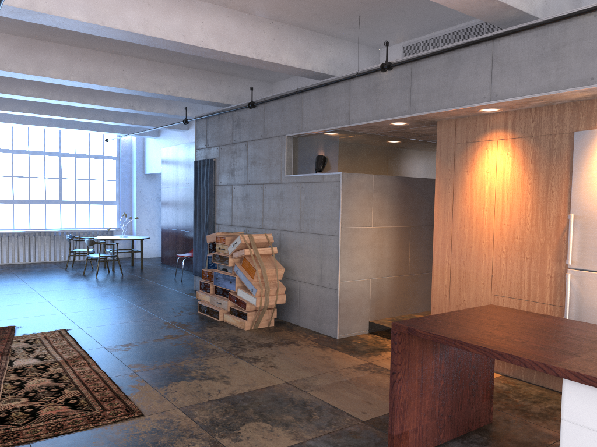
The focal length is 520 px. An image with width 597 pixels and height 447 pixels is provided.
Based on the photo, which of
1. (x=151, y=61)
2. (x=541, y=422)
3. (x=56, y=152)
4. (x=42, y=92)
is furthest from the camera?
(x=56, y=152)

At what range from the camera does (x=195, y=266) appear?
32.6 ft

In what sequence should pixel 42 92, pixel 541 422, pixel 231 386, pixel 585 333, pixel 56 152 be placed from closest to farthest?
pixel 585 333 < pixel 541 422 < pixel 231 386 < pixel 42 92 < pixel 56 152

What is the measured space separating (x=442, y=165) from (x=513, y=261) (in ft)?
4.53

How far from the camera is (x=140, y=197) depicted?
15217 mm

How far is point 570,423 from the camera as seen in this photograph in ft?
8.67

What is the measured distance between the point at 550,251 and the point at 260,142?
4.72 metres

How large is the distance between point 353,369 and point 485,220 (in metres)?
2.11

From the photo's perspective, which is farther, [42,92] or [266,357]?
[42,92]

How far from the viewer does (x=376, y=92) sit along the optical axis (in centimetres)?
600

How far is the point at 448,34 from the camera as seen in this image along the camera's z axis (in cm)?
645

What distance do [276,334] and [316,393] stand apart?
212 centimetres

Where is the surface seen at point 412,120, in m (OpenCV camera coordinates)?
(1.05, -1.31, 5.88)

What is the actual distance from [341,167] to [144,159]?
1008 centimetres

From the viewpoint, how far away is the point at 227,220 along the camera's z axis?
8.96m

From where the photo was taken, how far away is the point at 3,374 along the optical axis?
5010mm

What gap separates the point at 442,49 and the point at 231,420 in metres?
3.96

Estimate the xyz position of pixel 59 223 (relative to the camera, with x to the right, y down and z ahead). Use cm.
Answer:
(-728, -31, 1438)

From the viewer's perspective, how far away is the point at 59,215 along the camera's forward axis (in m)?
14.4

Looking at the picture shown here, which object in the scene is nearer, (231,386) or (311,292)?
(231,386)

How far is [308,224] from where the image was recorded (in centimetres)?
710

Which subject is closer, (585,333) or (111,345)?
(585,333)

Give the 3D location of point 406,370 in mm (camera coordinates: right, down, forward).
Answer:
(582, 923, 3506)
